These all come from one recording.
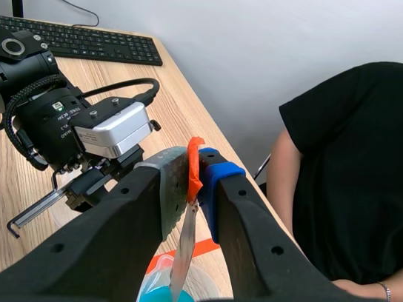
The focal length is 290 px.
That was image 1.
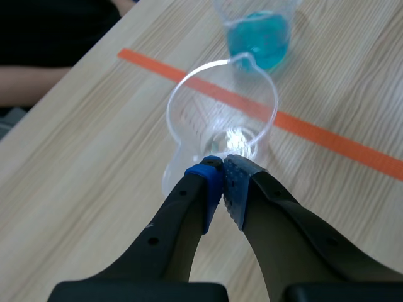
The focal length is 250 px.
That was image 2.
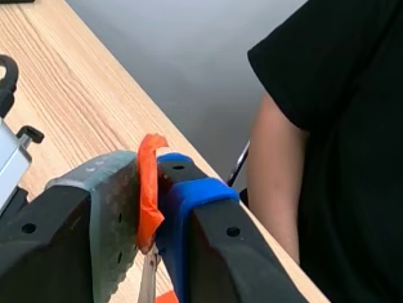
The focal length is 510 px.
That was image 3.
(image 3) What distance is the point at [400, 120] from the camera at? Around 0.622 meters.
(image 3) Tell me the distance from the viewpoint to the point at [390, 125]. Roughly 0.630 meters from the viewpoint.
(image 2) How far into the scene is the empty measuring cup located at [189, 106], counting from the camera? 0.247 meters from the camera.
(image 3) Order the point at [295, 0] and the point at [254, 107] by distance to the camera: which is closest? The point at [295, 0], it seems.
